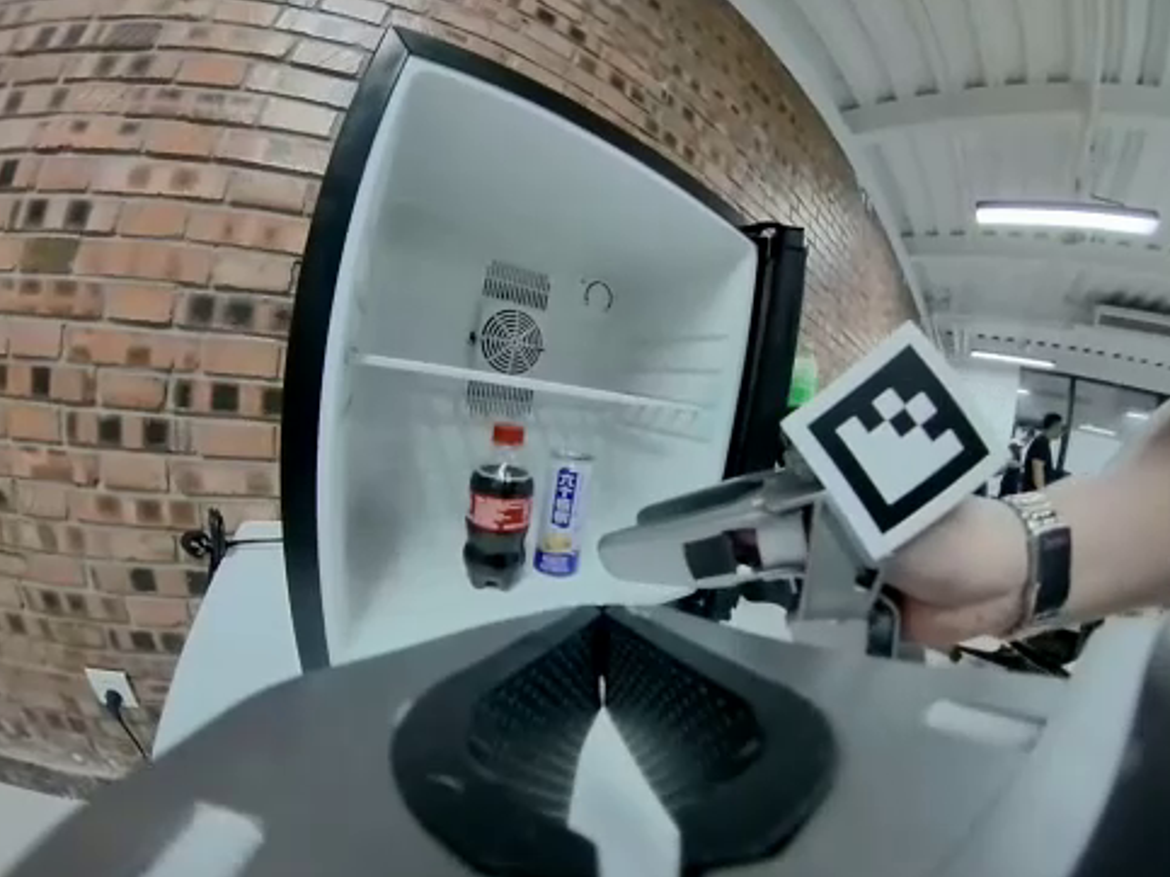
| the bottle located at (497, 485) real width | 54 mm. |
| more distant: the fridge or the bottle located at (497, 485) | The fridge. |
